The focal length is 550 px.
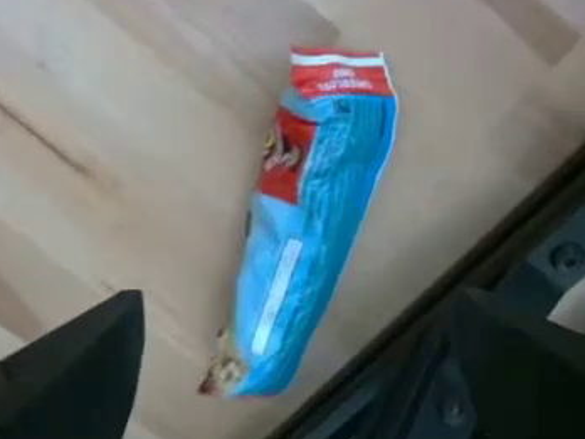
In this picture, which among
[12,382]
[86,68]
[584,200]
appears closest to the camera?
[12,382]

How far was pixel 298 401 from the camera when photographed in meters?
0.221

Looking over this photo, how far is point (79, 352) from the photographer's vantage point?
0.074m

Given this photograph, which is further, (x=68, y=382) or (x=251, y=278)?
(x=251, y=278)

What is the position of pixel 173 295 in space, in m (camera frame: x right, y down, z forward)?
(-0.046, 0.029, 0.209)

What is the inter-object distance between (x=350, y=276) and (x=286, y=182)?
0.050m

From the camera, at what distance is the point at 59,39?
0.177 meters

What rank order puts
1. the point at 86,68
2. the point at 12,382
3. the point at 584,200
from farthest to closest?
the point at 86,68 > the point at 584,200 > the point at 12,382

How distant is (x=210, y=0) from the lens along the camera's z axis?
0.556 feet

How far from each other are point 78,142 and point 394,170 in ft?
0.362

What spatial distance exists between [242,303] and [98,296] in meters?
0.067

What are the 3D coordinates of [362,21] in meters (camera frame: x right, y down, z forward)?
(0.021, -0.060, 0.168)

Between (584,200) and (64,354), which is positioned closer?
(64,354)

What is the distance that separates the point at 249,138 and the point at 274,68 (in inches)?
0.97

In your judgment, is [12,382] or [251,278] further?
[251,278]

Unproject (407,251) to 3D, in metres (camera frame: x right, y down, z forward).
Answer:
(0.040, 0.011, 0.194)

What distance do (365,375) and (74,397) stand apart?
0.142 metres

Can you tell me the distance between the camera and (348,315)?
8.07 inches

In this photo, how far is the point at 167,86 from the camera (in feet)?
0.591

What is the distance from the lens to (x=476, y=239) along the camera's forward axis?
0.624 ft

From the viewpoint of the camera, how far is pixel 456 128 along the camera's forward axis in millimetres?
178

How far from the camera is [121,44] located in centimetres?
17.6

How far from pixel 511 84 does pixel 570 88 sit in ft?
0.057
